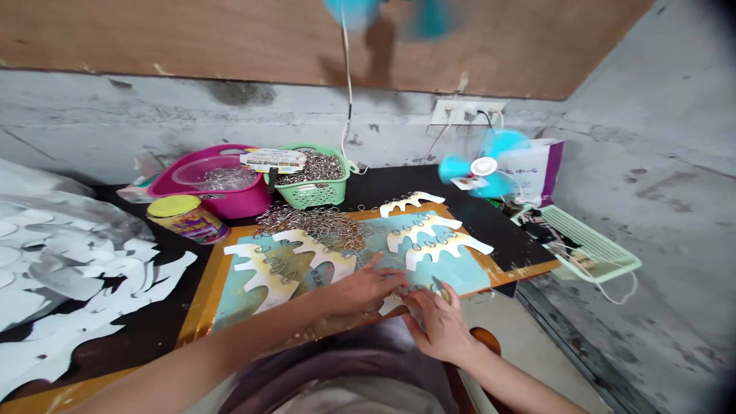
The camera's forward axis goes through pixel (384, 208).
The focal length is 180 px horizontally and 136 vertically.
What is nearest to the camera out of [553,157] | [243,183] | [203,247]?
[203,247]

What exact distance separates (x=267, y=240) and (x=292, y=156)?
30.2cm

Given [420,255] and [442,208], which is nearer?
[420,255]

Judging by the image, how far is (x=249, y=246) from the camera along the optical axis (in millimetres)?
384

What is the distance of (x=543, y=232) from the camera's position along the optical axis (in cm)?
53.4

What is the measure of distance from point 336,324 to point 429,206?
426 millimetres

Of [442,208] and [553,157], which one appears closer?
[442,208]

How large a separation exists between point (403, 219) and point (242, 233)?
0.390m

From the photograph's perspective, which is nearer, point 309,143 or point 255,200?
point 255,200

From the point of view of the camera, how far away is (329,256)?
380mm

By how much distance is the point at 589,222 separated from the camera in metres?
0.734

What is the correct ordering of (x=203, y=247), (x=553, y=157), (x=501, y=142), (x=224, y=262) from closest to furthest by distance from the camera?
(x=224, y=262)
(x=203, y=247)
(x=553, y=157)
(x=501, y=142)

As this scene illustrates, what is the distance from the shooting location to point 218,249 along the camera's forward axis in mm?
382

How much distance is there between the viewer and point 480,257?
0.420 m

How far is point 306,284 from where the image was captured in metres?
0.337

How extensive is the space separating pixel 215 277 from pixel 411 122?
2.355ft

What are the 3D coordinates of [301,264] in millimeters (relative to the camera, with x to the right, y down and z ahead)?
(-169, 150, 366)

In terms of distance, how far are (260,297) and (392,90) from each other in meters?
0.686

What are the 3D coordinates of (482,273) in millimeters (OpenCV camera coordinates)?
(211, 185, 389)

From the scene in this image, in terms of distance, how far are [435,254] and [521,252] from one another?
0.737 feet

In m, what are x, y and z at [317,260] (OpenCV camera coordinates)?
(-0.139, 0.139, 0.371)

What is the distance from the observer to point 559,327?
36.23 inches

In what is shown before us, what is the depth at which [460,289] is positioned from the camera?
358 millimetres
